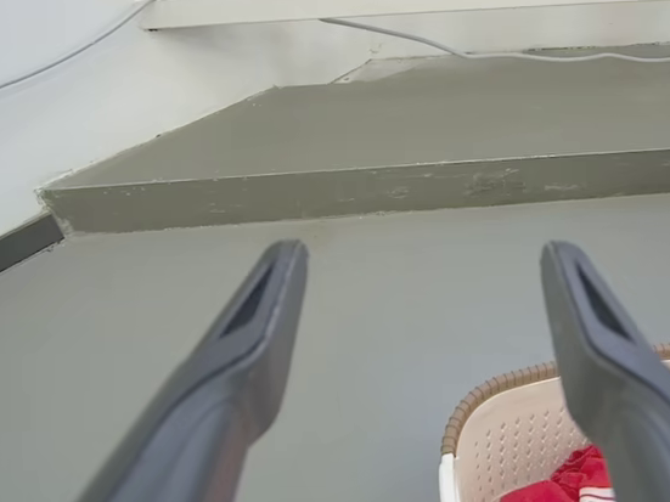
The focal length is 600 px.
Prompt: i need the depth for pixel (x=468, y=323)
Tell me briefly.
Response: Pixel (x=468, y=323) lies at roughly 649 millimeters from the camera.

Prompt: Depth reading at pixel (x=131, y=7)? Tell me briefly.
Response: The camera is separated from pixel (x=131, y=7) by 753 millimeters.

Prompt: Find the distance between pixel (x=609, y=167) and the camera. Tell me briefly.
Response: The z-distance from the camera to pixel (x=609, y=167) is 742 millimeters.

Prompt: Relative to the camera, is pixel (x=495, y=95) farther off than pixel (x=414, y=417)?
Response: Yes

